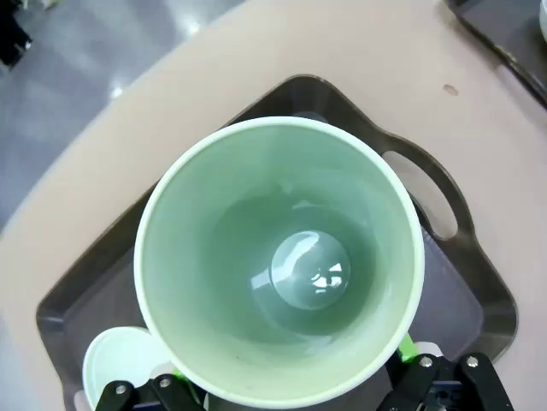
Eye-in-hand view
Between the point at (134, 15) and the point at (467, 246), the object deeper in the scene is the point at (134, 15).
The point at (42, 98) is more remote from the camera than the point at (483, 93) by 1.082 meters.
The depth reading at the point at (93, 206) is 0.267 meters.
